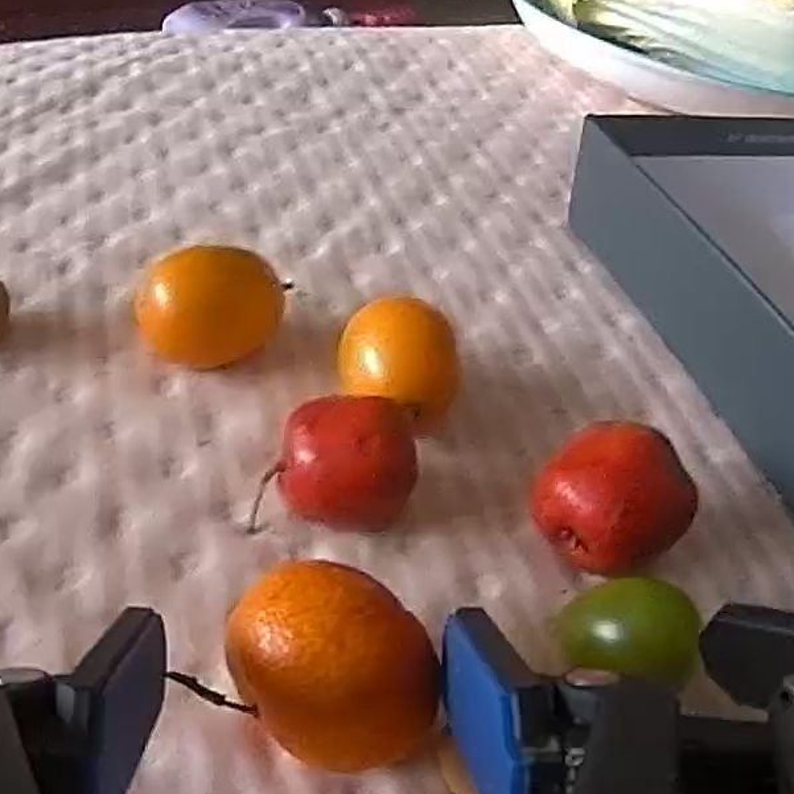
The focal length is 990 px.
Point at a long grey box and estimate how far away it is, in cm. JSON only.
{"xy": [706, 315], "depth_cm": 25.8}
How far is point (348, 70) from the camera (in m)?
0.43
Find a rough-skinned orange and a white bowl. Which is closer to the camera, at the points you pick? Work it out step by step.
Rough-skinned orange: pixel (332, 665), depth ≈ 14.4 cm
White bowl: pixel (626, 70), depth ≈ 40.1 cm
Comparison: 14.4 < 40.1
Closer to the camera: rough-skinned orange
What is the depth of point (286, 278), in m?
0.30
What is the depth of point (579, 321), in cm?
29.0
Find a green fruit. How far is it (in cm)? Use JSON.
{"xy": [629, 632], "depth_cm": 17.8}
